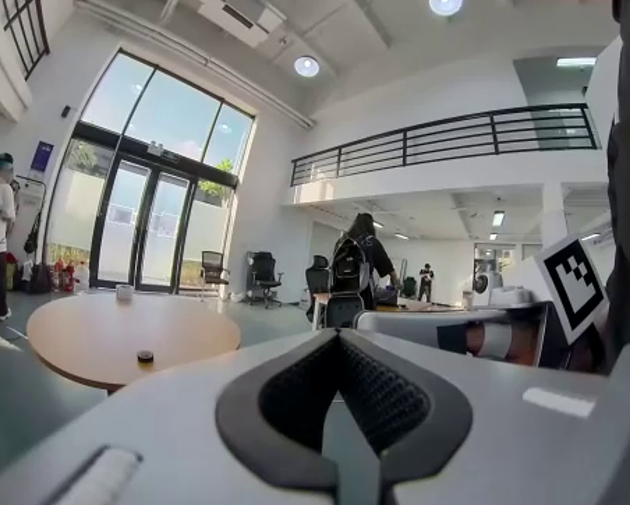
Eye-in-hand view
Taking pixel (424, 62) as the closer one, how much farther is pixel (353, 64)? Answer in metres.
0.90

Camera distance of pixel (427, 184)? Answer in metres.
2.83

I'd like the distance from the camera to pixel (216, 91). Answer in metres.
3.38

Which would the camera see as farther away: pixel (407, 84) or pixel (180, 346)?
pixel (407, 84)

